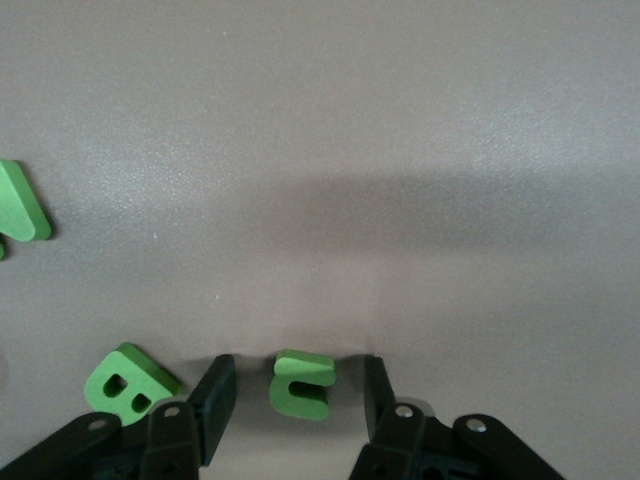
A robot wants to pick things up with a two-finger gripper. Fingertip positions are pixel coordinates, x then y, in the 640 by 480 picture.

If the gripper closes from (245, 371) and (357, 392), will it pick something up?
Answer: Yes

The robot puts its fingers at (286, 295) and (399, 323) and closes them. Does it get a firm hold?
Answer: No

